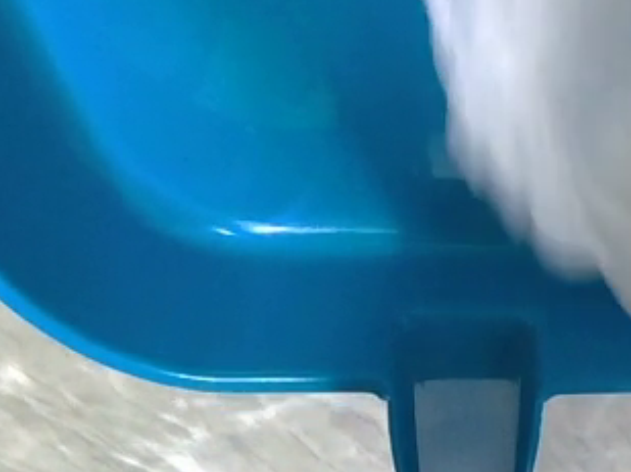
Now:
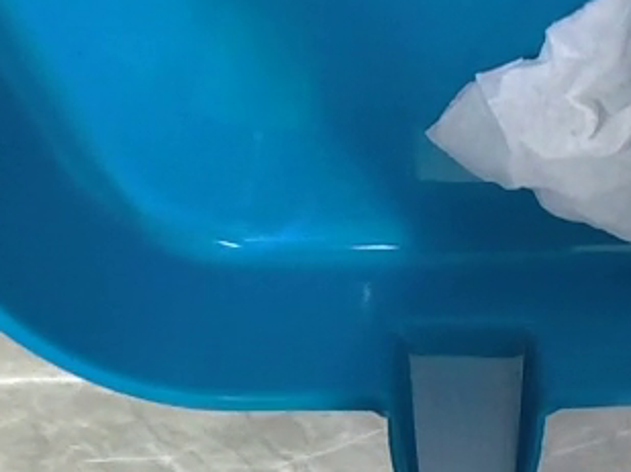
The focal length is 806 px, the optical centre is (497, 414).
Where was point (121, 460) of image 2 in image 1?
hidden
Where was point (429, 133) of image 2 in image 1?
moved
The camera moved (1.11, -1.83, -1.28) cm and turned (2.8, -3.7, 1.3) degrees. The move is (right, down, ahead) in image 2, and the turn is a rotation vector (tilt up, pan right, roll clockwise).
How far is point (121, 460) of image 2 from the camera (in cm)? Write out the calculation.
Match in image 1: hidden, so can't triangulate
Depth by eye ≈ 15.5 cm
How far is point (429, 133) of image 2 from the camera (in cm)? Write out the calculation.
Match in image 1: it moved, so can't triangulate
Depth by eye ≈ 10.2 cm
